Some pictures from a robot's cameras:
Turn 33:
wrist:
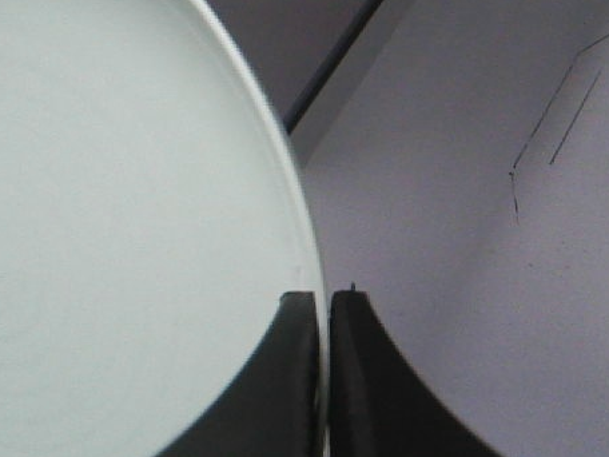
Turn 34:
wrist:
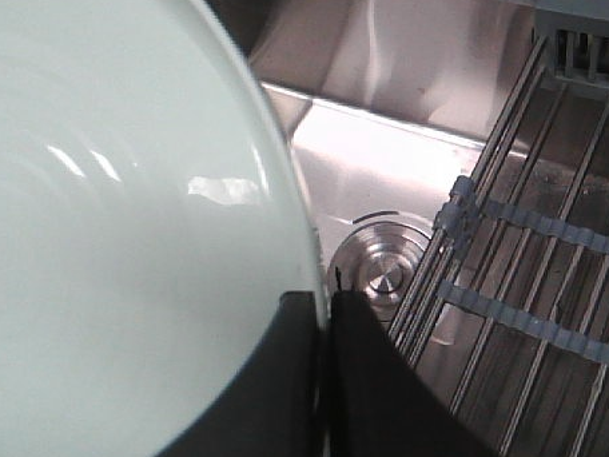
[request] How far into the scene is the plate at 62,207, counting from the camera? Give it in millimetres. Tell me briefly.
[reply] Roughly 158 mm from the viewpoint.
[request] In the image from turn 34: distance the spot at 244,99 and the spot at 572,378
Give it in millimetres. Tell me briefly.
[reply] Just about 376 mm.
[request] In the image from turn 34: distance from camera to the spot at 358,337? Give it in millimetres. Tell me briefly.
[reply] Estimated at 99 mm.
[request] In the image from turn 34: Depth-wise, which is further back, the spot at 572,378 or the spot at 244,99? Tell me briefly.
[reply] The spot at 572,378 is the more distant one.
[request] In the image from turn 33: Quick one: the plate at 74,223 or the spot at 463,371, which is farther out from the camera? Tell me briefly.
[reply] That's the spot at 463,371.
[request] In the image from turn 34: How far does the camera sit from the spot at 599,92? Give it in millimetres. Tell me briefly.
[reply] About 488 mm from the camera.
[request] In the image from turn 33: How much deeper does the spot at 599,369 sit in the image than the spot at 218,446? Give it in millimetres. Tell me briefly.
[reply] About 991 mm.
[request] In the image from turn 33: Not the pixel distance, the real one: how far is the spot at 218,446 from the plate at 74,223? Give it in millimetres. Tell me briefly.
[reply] approx 104 mm
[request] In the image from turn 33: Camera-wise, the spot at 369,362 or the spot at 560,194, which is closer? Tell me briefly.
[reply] The spot at 369,362, it seems.
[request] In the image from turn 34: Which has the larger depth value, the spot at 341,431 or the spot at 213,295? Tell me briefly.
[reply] The spot at 213,295, I'd say.
